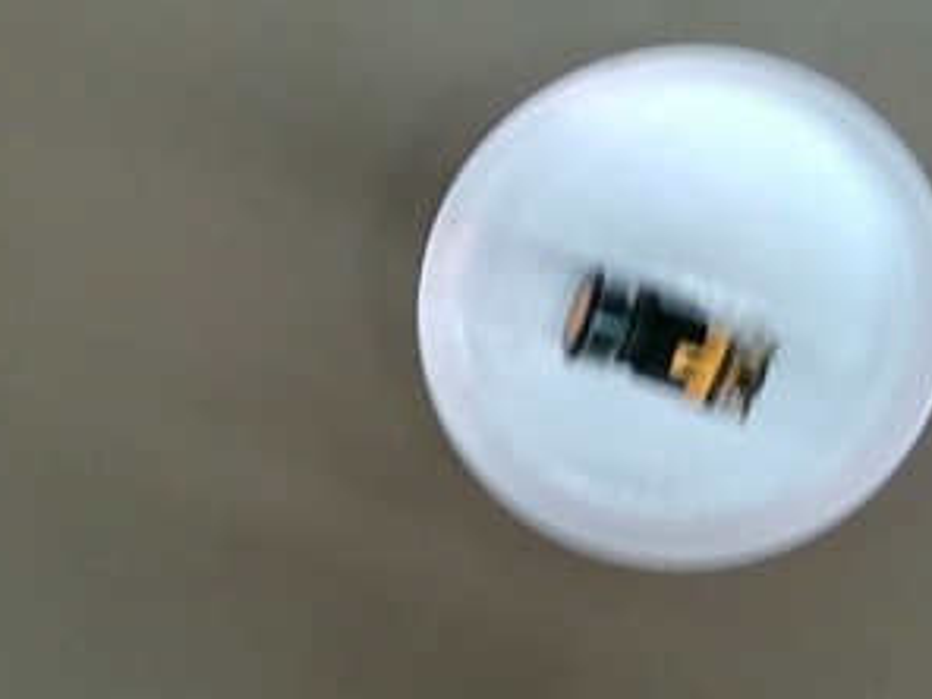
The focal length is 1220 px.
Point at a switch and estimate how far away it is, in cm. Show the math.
Location: (672, 341)
Opposite edges: (570, 308), (762, 378)
Size in pixels = sqrt((762 - 570)**2 + (378 - 308)**2) = 204 px
Physical size ~ 7.0 cm
Depth = focal length * physical size / size in pixels = 1220 * 7.0 / 204 = 41.9 cm
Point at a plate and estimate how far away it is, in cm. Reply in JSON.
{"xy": [691, 130], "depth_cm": 41.9}
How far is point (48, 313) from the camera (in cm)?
48.1
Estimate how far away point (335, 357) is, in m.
0.47
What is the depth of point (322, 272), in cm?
46.0
